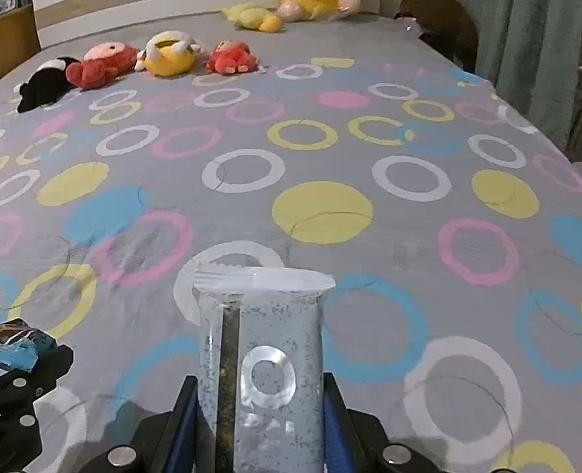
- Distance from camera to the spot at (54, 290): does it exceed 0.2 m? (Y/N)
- Y.
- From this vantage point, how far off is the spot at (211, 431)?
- 0.093 m.
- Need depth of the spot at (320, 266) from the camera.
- 0.349 m.
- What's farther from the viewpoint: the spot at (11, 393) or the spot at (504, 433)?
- The spot at (504, 433).
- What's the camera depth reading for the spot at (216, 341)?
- 0.110 m.
